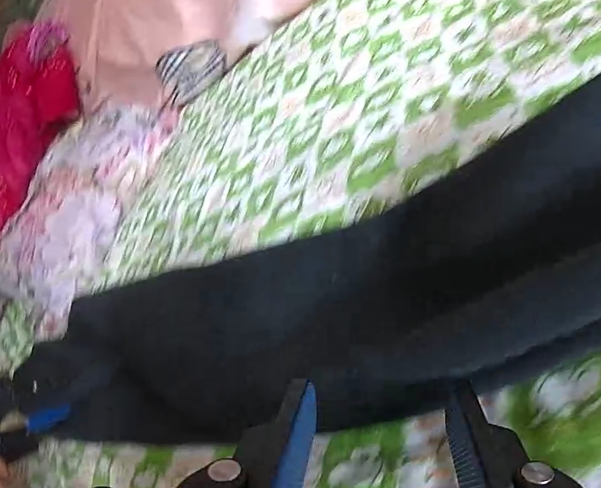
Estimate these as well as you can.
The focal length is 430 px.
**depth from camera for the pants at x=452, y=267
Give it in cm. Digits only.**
16.5

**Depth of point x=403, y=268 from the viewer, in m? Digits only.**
0.188

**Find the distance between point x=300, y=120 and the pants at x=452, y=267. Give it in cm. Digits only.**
29.6

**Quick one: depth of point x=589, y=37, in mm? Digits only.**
195

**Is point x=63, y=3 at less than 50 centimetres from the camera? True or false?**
False

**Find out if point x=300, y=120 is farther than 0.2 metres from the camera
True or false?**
True

